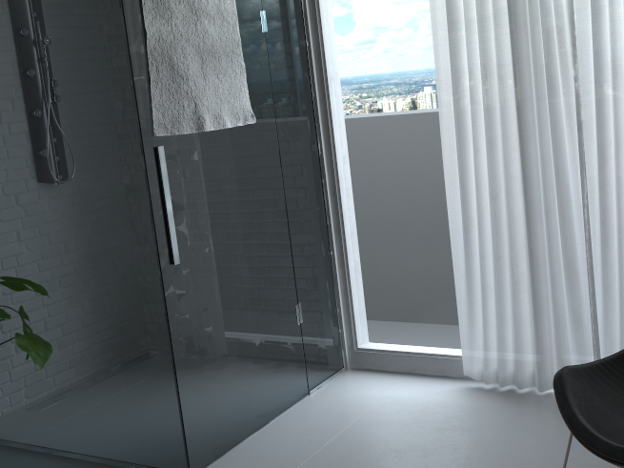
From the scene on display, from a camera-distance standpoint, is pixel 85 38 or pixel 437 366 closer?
pixel 85 38

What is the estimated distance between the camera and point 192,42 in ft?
10.7

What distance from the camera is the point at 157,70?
3103 mm

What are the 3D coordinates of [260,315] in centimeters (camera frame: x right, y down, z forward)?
(-22, 35, 366)

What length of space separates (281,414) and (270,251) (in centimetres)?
73

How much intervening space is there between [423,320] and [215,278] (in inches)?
45.0

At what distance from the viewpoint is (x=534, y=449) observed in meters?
3.14

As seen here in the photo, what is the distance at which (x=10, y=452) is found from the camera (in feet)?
12.4

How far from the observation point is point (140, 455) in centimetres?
341

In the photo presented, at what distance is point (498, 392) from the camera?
12.2 feet

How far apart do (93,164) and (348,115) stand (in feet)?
4.32

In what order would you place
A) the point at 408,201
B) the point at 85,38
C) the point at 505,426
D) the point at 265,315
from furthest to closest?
the point at 408,201
the point at 265,315
the point at 505,426
the point at 85,38

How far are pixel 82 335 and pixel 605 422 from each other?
203 cm

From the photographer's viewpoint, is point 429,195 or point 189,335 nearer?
point 189,335

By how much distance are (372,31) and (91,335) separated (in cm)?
181

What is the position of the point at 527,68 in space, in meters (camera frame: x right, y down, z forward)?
(0.89, -0.68, 3.40)

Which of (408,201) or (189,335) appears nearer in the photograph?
(189,335)

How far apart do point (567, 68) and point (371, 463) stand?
1.73 m

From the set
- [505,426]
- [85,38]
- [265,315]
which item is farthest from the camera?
[265,315]

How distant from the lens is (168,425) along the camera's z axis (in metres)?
3.29

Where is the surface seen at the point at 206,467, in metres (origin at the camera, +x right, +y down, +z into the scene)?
(-0.41, 0.91, 3.36)

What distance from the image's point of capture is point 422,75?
148 inches

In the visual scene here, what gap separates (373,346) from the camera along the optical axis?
4.21 m
